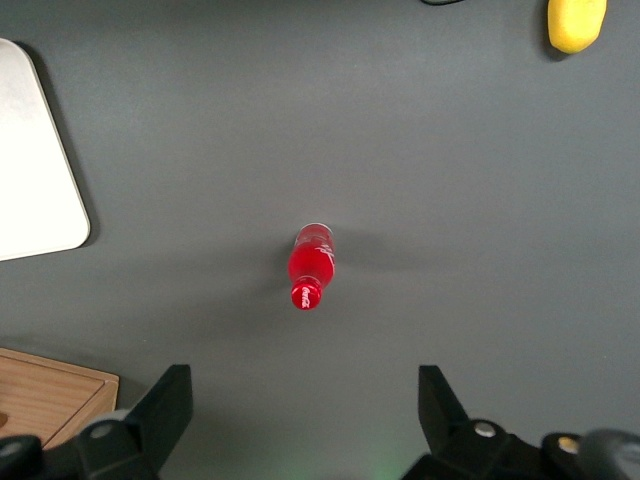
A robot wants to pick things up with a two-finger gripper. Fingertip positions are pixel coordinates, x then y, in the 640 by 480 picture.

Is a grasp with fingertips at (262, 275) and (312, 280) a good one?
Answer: No

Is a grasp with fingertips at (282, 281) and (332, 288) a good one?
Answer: Yes

